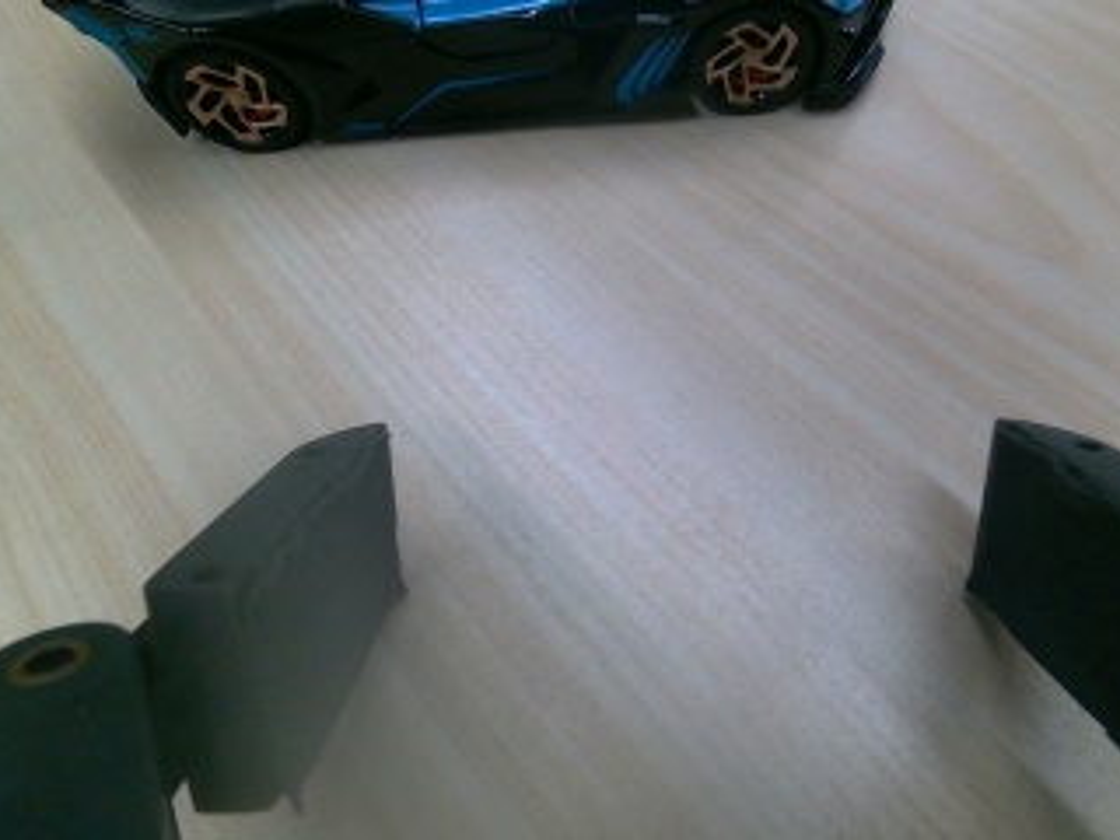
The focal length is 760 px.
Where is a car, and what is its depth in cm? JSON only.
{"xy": [267, 75], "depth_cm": 12.8}
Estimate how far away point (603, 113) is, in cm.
14.1
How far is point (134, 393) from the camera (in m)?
0.119
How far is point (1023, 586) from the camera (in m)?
0.079
